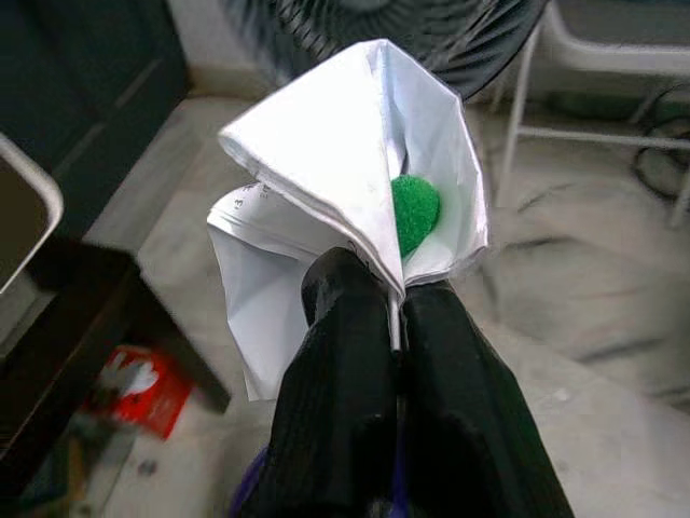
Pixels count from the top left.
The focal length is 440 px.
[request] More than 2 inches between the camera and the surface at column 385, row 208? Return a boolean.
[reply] true
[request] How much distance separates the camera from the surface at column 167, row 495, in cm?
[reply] 73.3 centimetres
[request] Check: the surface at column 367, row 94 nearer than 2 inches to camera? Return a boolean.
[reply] false
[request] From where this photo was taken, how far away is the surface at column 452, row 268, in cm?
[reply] 8.3 centimetres
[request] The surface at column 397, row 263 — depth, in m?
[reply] 0.077 metres
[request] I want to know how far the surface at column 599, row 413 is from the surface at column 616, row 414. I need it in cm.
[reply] 2.9 centimetres
